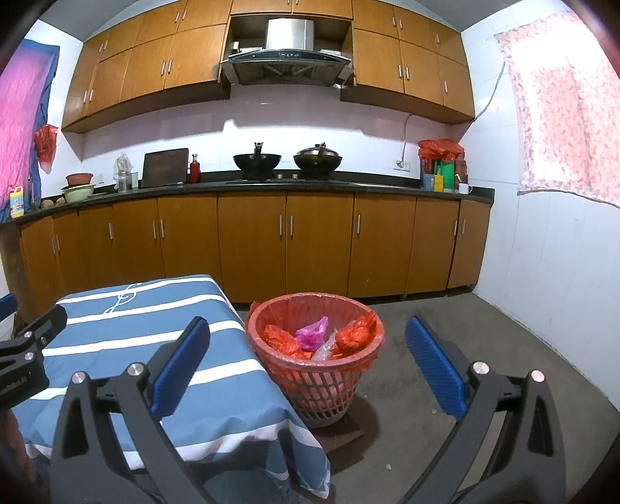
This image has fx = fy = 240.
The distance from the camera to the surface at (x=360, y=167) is 180.9 cm.
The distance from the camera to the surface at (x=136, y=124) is 144.5 cm.
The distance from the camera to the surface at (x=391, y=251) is 142.8 cm.
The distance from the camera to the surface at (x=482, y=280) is 155.4 cm.
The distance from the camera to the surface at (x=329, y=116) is 167.1 cm.
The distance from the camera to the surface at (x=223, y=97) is 146.9 cm.
